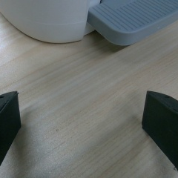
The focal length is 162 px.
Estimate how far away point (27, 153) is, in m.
0.10
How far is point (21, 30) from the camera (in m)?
0.14
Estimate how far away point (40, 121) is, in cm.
10.7
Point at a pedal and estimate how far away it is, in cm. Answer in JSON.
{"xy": [138, 18], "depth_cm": 11.0}
